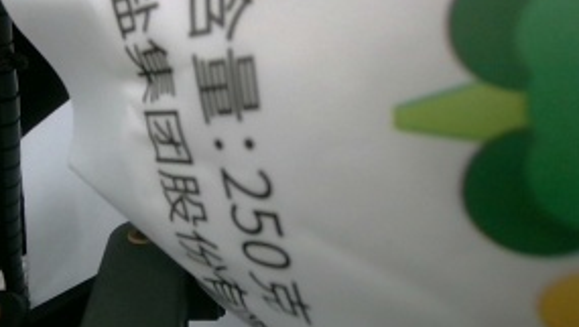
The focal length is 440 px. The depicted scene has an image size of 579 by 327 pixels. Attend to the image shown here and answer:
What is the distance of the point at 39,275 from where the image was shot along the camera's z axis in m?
0.25

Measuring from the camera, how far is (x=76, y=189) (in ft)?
0.95

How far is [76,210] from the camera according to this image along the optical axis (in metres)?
0.28

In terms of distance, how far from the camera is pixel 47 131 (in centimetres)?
36.2

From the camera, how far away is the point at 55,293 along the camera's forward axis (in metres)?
0.24

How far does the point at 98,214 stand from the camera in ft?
0.86

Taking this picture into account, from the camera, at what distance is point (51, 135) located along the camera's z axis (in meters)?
0.36
